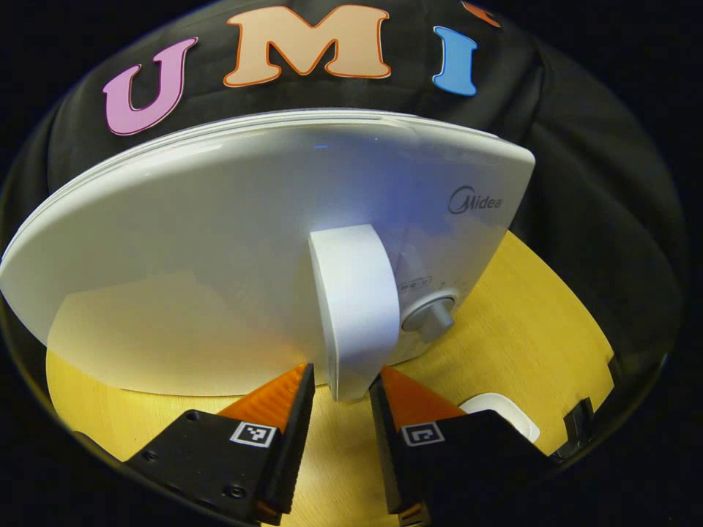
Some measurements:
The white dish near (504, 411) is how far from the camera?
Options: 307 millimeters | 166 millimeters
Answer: 166 millimeters
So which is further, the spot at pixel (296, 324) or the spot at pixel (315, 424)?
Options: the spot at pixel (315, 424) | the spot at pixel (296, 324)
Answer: the spot at pixel (315, 424)
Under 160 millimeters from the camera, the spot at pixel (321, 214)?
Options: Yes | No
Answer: Yes
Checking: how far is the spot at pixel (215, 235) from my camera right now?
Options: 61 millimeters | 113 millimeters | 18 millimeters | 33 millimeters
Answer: 61 millimeters
